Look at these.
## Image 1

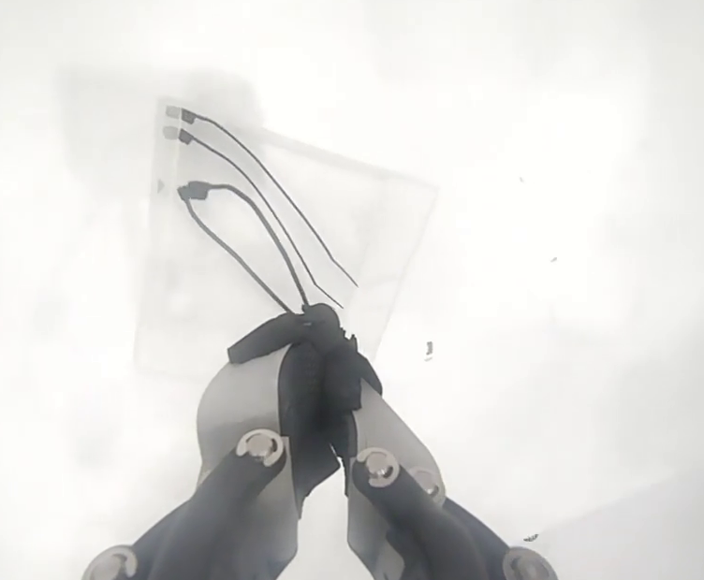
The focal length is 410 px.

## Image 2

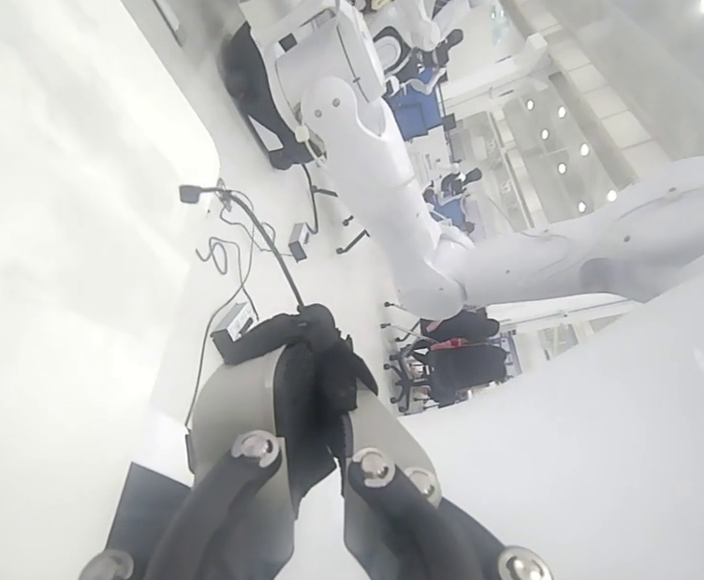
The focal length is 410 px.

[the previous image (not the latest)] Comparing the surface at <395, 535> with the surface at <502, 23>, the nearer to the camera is the surface at <395, 535>.
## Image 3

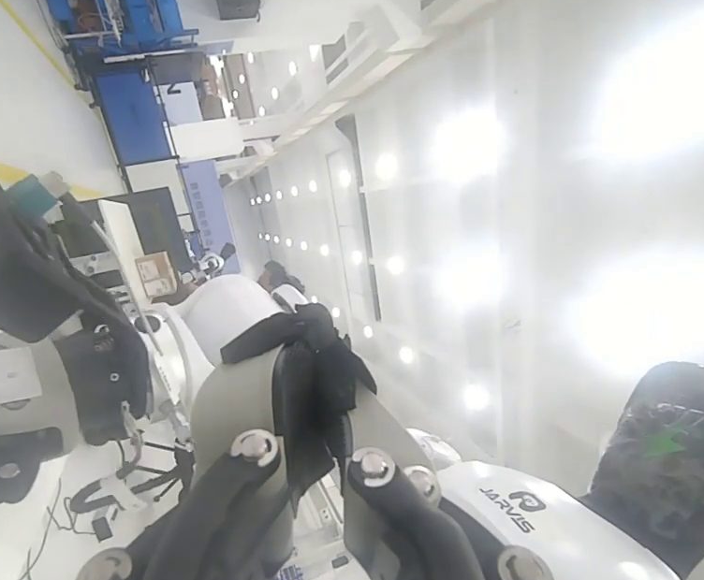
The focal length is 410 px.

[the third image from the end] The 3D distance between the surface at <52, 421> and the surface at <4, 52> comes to 15.2 cm.
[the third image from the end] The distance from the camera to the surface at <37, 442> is 19.0 cm.
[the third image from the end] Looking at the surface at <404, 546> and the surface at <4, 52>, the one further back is the surface at <4, 52>.
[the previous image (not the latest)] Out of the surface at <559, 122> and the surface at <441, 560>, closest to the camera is the surface at <441, 560>.
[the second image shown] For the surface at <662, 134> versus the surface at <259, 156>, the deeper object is the surface at <662, 134>.
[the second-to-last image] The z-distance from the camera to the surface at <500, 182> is 587.4 cm.
